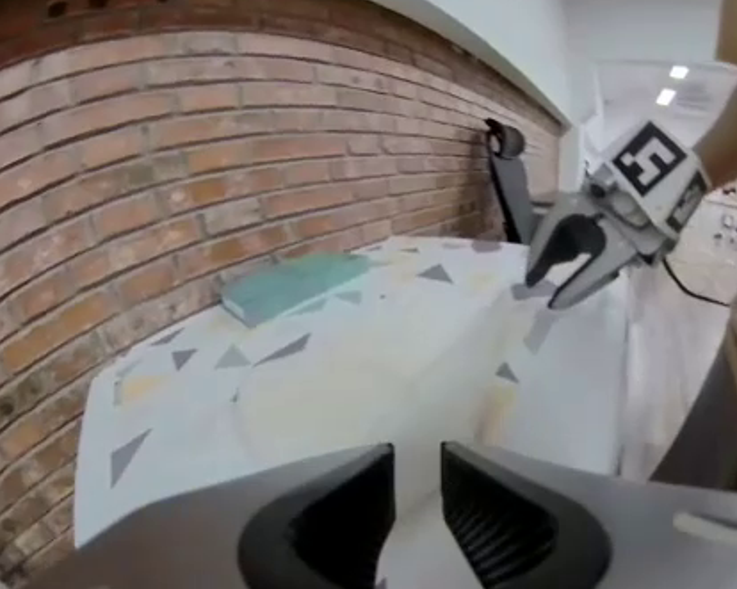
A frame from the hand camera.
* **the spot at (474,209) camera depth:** 108.4 centimeters
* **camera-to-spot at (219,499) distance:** 6.1 centimeters
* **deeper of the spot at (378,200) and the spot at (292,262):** The spot at (378,200)
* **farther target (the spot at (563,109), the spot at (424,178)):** The spot at (563,109)
